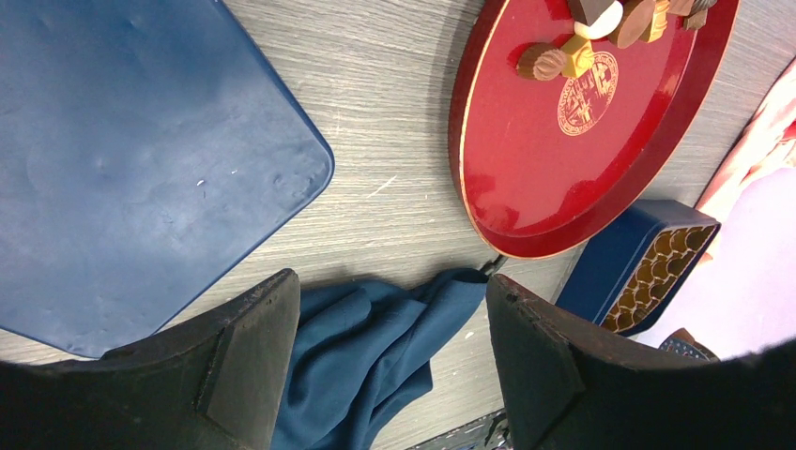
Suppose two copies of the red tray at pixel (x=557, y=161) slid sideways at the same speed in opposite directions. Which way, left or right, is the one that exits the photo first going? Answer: right
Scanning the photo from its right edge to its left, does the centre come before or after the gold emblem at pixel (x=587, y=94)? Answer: after
